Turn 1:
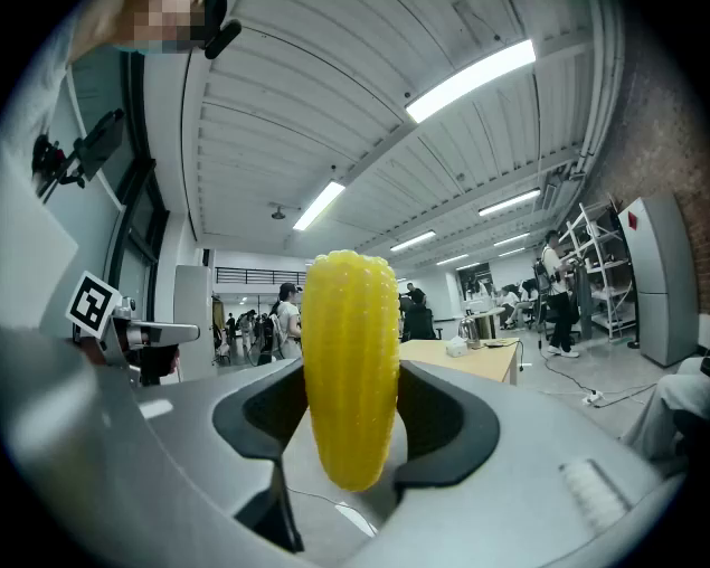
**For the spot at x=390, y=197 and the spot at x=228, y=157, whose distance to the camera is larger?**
spot at x=390, y=197

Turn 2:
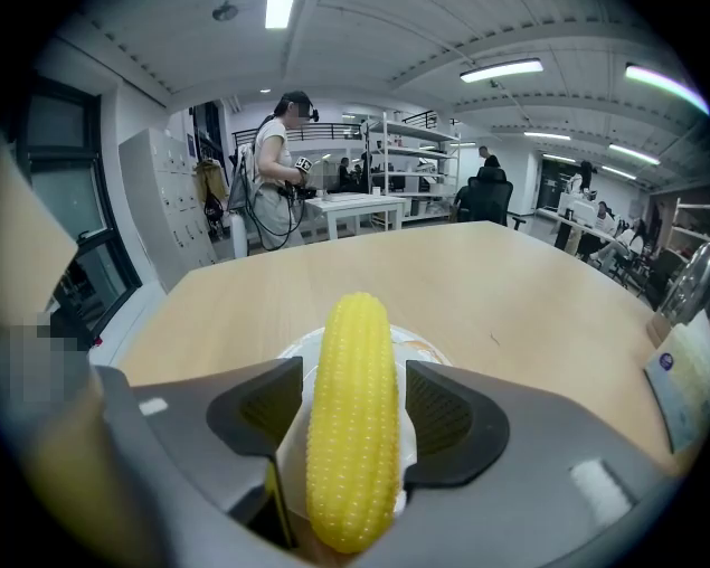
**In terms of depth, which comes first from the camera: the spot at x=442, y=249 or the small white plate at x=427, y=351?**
small white plate at x=427, y=351

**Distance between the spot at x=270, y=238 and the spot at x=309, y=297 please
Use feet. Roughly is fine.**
3

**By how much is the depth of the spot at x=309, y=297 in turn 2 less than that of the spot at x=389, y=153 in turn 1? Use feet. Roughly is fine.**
4

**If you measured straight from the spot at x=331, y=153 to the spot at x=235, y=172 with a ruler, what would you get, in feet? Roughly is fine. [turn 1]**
4

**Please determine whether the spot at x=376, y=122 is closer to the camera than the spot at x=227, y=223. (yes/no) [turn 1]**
yes

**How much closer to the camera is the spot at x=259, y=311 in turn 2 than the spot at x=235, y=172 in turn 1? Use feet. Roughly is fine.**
4

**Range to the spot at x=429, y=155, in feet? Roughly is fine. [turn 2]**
8

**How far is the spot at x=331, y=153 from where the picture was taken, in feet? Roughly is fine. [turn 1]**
5

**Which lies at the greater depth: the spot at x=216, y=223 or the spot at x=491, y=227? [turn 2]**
spot at x=216, y=223

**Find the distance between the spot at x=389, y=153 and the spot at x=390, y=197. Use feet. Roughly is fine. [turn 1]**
4

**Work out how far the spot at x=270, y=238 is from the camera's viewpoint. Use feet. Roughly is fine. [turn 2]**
3

